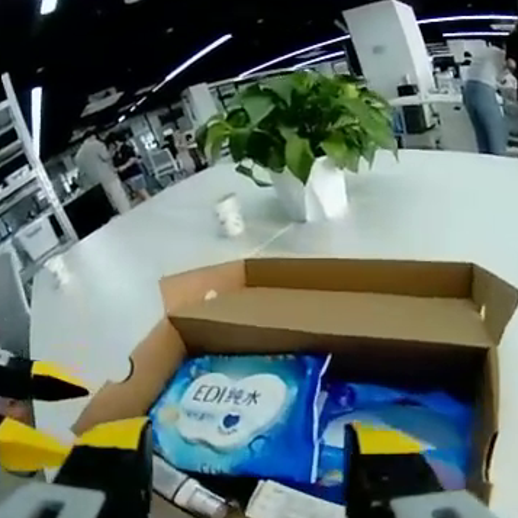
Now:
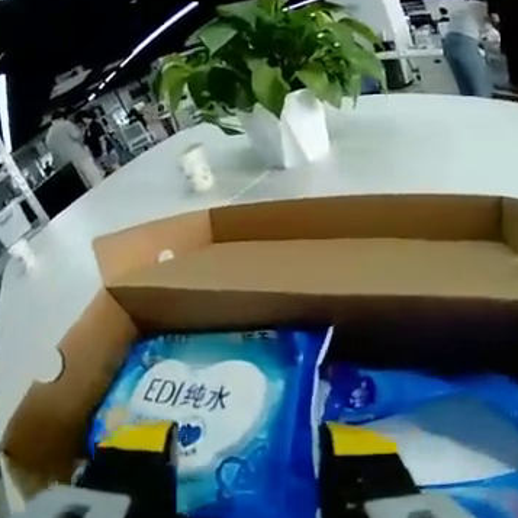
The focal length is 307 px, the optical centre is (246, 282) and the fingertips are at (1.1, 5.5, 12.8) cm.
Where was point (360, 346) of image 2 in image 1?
[350, 367]
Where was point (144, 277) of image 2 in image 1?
[198, 311]
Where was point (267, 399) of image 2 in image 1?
[286, 399]
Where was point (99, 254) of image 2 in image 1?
[163, 290]
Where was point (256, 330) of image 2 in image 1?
[280, 354]
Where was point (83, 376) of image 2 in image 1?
[144, 381]
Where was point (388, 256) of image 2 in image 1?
[377, 308]
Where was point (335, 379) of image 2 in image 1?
[331, 388]
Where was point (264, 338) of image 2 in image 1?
[286, 360]
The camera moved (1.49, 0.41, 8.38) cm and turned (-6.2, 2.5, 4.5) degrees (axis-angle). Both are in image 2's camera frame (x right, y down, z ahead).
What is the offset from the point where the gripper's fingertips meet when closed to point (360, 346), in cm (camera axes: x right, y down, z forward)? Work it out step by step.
Match in image 1: (350, 367)
Lens distortion: too large to triangulate
Depth ≈ 14.0 cm
Right of the camera ≈ 5.5 cm
Down from the camera ≈ 3.1 cm
Offset = (right, down, depth) − fingertips = (5.5, 3.1, 14.0) − (1.1, 5.5, 12.8) = (4.4, -2.4, 1.2) cm
If I closed now, would that point be between the fingertips? no
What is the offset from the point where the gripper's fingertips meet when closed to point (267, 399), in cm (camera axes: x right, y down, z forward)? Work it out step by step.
Match in image 1: (286, 399)
Lens distortion: small
Without the rotation = (286, 399) rotated by (6.2, -2.5, -4.5) degrees = (279, 359)
Disparity in y = 359 − 399 = -40 px
Pixels from centre = 359 − 282 = 77 px
Depth = (focal length × move down − pixels from centre × move ahead) / disparity = (307 × 0.41 − 77 × 8.38) / (-40) = (125.87 − 645.26) / (-40) = -519.39 / (-40) = 13.0 cm
Right of the camera ≈ 0.9 cm
Down from the camera ≈ 5.2 cm
Offset = (right, down, depth) − fingertips = (0.9, 5.2, 13.0) − (1.1, 5.5, 12.8) = (-0.2, -0.3, 0.2) cm
If I closed now, would that point be between the fingertips? yes
